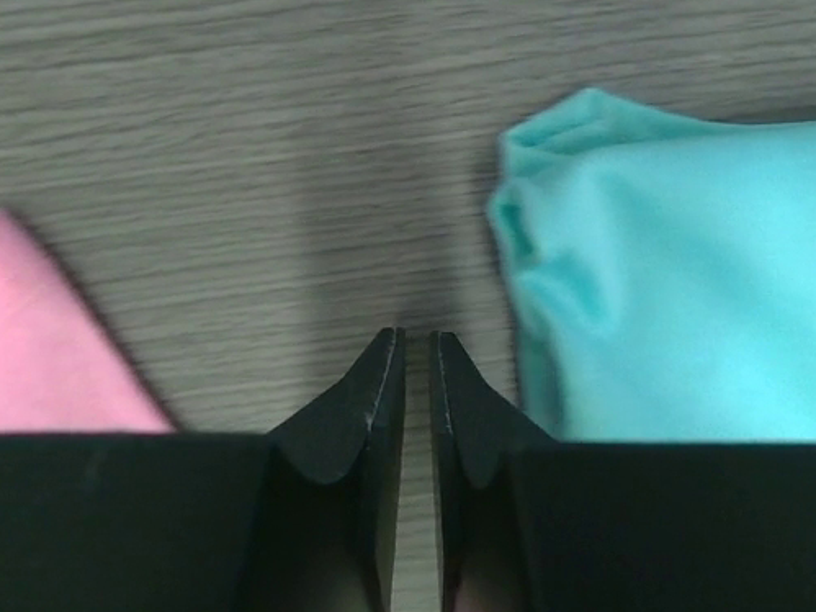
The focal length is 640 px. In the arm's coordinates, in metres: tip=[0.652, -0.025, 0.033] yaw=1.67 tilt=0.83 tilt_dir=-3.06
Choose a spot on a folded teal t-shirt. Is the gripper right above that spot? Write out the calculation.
Folded teal t-shirt: pixel (735, 283)
Spot straight below the gripper: (414, 340)
Error right in the image: about 0.066 m
Error up in the image: about 0.015 m
Image right, in the arm's axes = (cos(yaw), sin(yaw)) = (cos(1.67), sin(1.67)) = (-0.099, 0.995)
Image up, in the arm's axes = (-sin(yaw), cos(yaw)) = (-0.995, -0.099)
Move = error right * image right + error up * image up = 0.066 * (-0.099, 0.995) + 0.015 * (-0.995, -0.099) = (-0.021, 0.064) m
Target = tip + move = (0.652, -0.025) + (-0.021, 0.064) = (0.631, 0.039) m
Distance to move = sqrt((-0.021)^2 + 0.064^2) = 0.067 m
Lined up (within 0.02 m)? 0.067 >= 0.02, so no
